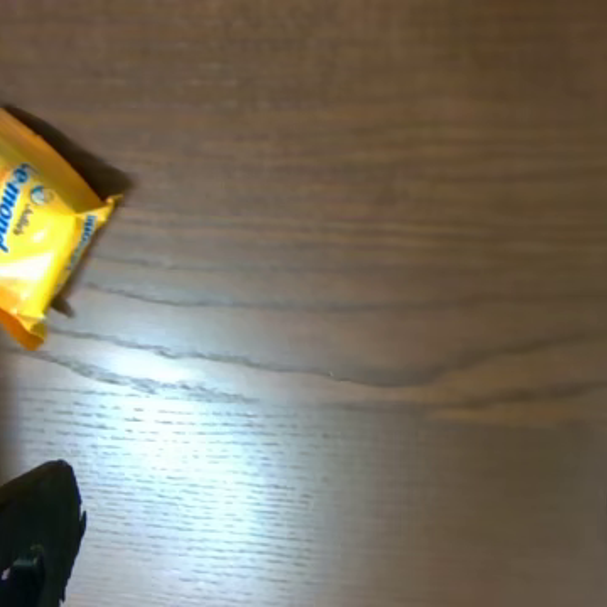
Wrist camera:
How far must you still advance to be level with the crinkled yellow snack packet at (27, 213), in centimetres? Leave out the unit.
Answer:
13.6
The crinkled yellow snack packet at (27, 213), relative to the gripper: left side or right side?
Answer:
left
